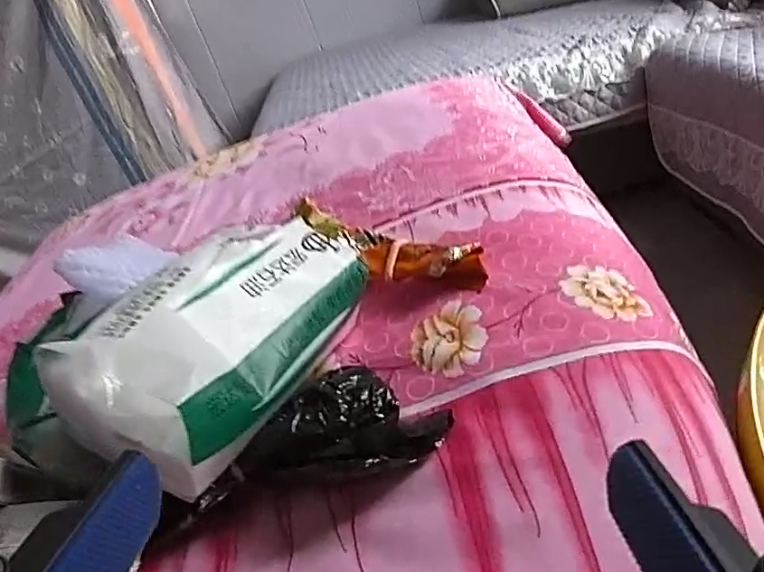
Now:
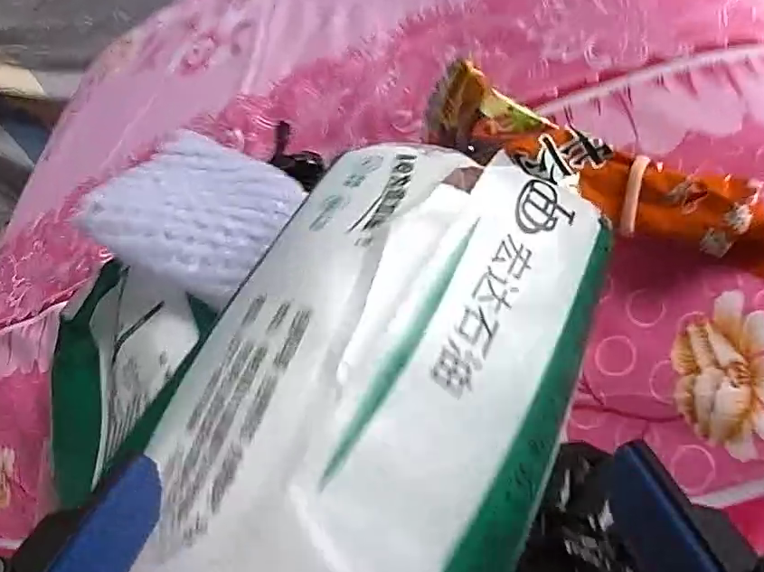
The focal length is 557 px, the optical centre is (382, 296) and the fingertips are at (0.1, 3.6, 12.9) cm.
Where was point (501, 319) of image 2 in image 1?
[284, 277]
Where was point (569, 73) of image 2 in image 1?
[381, 216]
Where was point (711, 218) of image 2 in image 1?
[435, 257]
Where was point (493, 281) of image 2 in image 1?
[282, 263]
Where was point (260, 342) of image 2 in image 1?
[161, 281]
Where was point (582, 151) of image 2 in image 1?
[366, 239]
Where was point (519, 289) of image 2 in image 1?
[296, 269]
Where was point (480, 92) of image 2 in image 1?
[310, 211]
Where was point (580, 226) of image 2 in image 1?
[342, 254]
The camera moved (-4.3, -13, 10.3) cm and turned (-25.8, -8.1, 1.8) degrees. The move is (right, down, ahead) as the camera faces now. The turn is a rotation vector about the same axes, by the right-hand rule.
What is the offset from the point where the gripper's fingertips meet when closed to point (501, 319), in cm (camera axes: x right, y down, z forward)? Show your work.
In image 1: (284, 277)
Lens distortion: small
Corrected for the turn = (284, 277) rotated by (25.8, 8.1, -1.8) degrees = (353, 8)
Disparity in y = 8 - 319 = -311 px
Pixels from centre = 8 - 296 = -288 px
Depth = (focal length · move down - pixels from centre · move ahead) / disparity = (557 · (-13) - (-288) · 10.3) / (-311) = (-7241 - (-2966.4)) / (-311) = -4274.6 / (-311) = 13.7 cm
Right of the camera = (x - centre x) · depth / focal length = (501 - 382) · 13.7 / 557 = 2.9 cm
Down from the camera = (y - centre y) · depth / focal length = (319 - 296) · 13.7 / 557 = 0.6 cm
Offset = (right, down, depth) - fingertips = (2.9, 0.6, 13.7) - (0.1, 3.6, 12.9) = (2.8, -3.0, 0.8) cm
Between the fingers? no
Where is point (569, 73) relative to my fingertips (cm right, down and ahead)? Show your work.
In image 1: (381, 216)
Lens distortion: too large to triangulate
Depth ≈ 24.8 cm
Right of the camera ≈ 9.2 cm
Down from the camera ≈ -11.0 cm
Offset = (right, down, depth) - fingertips = (9.2, -11.0, 24.8) - (0.1, 3.6, 12.9) = (9.1, -14.6, 11.9) cm
Between the fingers? no
